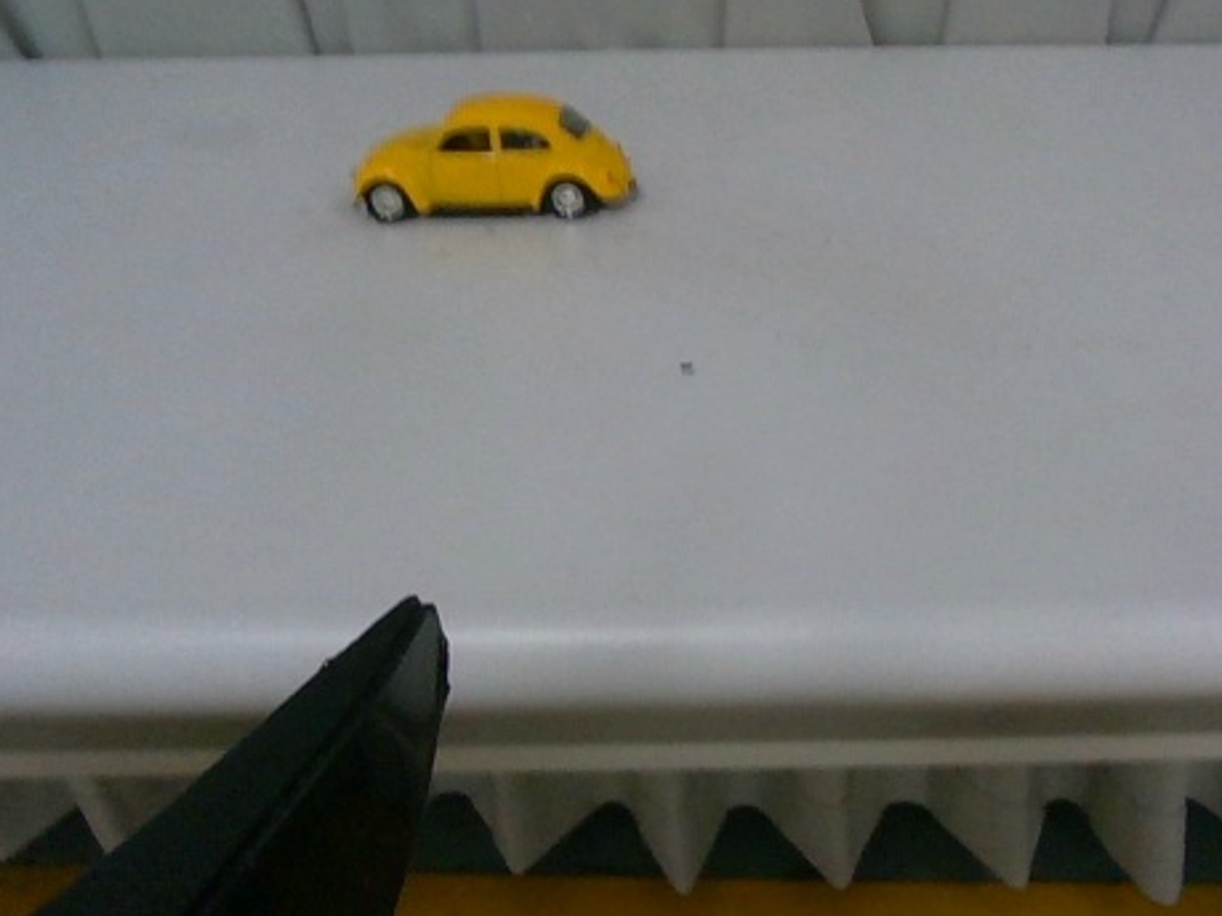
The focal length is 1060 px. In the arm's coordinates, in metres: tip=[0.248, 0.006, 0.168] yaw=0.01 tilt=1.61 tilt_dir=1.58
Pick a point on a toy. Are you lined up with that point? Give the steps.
Toy: at (504, 153)
Where the gripper would land, going straight down: below the picture
Error right in the picture ≈ -0.117 m
Error up in the picture ≈ 0.391 m
Picture right, in the arm's axes = (cos(yaw), sin(yaw)) = (cos(0.01), sin(0.01)) = (1.000, 0.010)
Picture up, in the arm's axes = (-sin(yaw), cos(yaw)) = (-0.010, 1.000)
Move = error right × picture right + error up × picture up = -0.117 × (1.000, 0.010) + 0.391 × (-0.010, 1.000) = (-0.121, 0.390) m
New position = tip + move = (0.248, 0.006) + (-0.121, 0.390) = (0.127, 0.396) m
Distance to move = √((-0.121)² + 0.390²) = 0.408 m
Lined up (within 0.02 m)? 0.408 ≥ 0.02, so no
